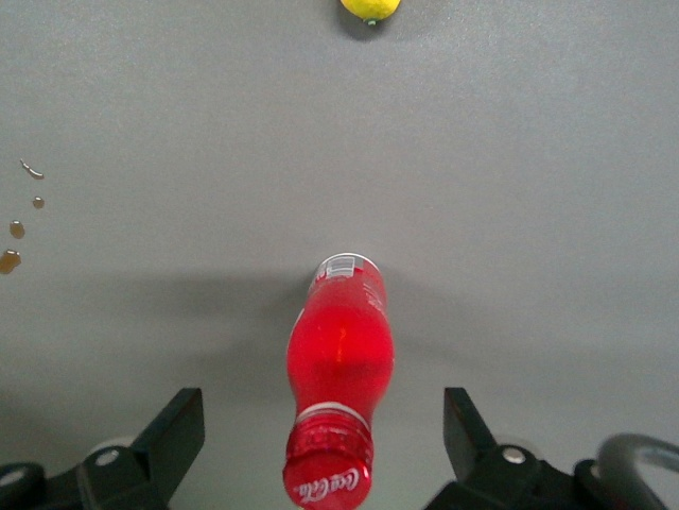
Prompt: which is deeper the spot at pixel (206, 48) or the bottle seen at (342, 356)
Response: The spot at pixel (206, 48).

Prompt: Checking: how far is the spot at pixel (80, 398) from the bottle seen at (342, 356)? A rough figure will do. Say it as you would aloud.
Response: Twenty-eight centimetres.

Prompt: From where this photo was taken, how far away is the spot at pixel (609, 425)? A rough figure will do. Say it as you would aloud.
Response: Thirty-three centimetres.

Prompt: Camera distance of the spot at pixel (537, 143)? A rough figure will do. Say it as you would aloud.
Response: Twenty-eight centimetres.

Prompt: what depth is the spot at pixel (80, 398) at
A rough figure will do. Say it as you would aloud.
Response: Thirty-three centimetres.

